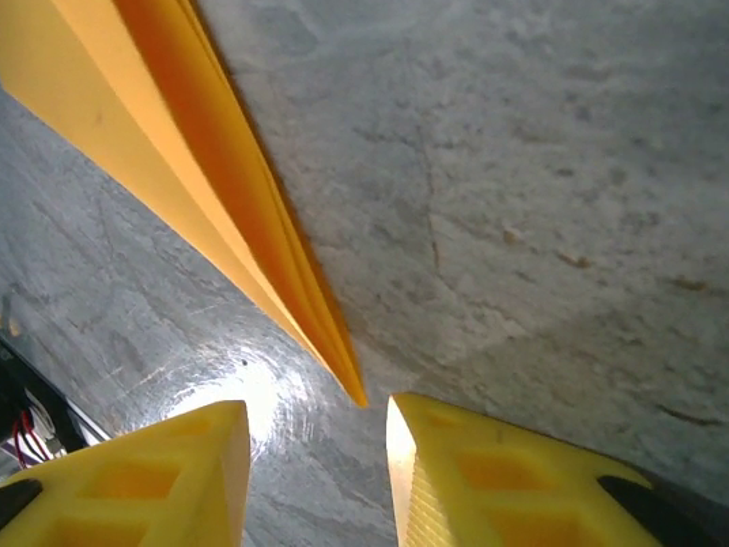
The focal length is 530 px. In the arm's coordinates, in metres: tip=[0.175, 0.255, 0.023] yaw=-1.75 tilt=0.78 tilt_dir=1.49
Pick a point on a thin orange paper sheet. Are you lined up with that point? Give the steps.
Thin orange paper sheet: pixel (91, 33)
Spot straight below the gripper: (353, 392)
Error right in the image ≈ -0.070 m
Error up in the image ≈ 0.057 m
Image right, in the arm's axes = (cos(yaw), sin(yaw)) = (cos(-1.75), sin(-1.75)) = (-0.178, -0.984)
Image up, in the arm's axes = (-sin(yaw), cos(yaw)) = (0.984, -0.178)
Move = error right × image right + error up × image up = -0.070 × (-0.178, -0.984) + 0.057 × (0.984, -0.178) = (0.069, 0.059) m
New position = tip + move = (0.175, 0.255) + (0.069, 0.059) = (0.244, 0.314) m
Distance to move = √(0.069² + 0.059²) = 0.091 m
Lined up (within 0.02 m)? 0.091 ≥ 0.02, so no
